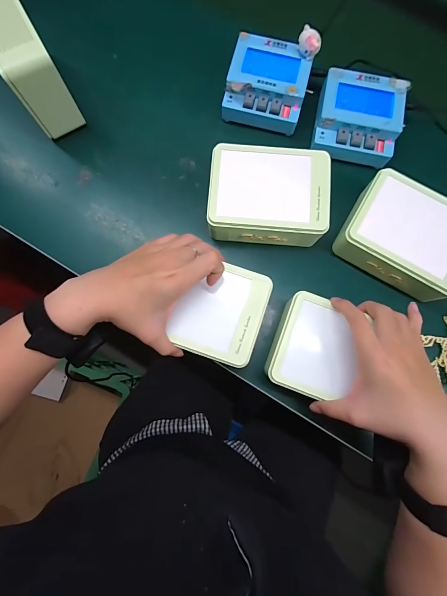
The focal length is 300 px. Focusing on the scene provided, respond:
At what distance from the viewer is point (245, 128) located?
423 mm

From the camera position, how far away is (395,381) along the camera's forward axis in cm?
25.9

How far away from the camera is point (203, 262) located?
28.6cm

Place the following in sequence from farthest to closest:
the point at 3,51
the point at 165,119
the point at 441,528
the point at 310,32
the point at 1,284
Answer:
the point at 1,284, the point at 165,119, the point at 310,32, the point at 3,51, the point at 441,528

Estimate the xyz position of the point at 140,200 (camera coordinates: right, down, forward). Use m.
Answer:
(-0.112, -0.132, 0.404)

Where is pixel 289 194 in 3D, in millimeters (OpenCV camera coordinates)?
(77, -121, 351)

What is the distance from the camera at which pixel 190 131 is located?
41.9 centimetres

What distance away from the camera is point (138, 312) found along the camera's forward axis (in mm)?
281

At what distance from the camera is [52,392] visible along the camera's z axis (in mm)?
835

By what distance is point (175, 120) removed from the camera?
0.422 meters

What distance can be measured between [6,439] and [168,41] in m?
1.015

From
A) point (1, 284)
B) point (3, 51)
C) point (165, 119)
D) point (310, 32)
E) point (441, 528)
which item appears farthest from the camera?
point (1, 284)

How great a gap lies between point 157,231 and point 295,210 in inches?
7.03

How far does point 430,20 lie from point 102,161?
1.835 feet

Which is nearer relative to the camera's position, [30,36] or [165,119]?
[30,36]

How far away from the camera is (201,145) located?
415 mm

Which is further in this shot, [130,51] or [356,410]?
[130,51]

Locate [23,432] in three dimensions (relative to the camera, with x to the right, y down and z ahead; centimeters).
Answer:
(-54.9, 36.9, 82.3)

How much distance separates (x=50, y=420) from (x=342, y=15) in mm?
1114

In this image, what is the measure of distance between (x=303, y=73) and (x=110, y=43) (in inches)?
11.61

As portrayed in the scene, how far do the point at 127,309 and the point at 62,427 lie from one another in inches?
31.00

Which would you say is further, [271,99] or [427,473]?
[271,99]

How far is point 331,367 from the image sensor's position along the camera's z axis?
317 mm
